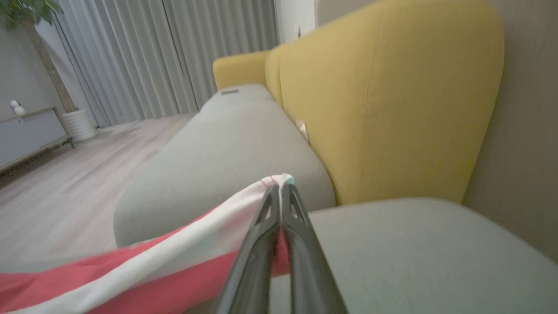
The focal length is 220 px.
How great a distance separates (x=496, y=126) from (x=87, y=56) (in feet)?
14.203

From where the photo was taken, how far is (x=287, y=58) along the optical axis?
106.1 centimetres

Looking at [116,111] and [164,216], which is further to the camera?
[116,111]

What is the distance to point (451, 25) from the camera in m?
0.341

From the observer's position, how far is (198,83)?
10.829ft

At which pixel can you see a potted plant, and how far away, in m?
(79, 124), 2.590 m

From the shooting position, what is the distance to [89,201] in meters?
1.264

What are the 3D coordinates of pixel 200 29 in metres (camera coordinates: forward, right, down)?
(2.991, -1.119, -2.050)

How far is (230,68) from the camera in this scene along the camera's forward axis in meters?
2.505

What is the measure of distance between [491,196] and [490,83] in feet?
0.842

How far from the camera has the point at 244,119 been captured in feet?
3.171

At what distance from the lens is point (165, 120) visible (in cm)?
309.5

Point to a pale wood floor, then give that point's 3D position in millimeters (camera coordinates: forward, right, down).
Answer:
(66, 174), at (1724, -1774, -4)

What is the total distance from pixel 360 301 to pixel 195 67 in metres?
3.701

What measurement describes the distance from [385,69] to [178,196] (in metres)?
0.502

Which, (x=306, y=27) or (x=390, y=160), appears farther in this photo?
(x=306, y=27)

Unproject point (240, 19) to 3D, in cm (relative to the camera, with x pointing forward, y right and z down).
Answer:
(300.6, -55.3, -220.5)

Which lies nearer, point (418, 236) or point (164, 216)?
point (418, 236)

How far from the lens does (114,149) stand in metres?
2.170
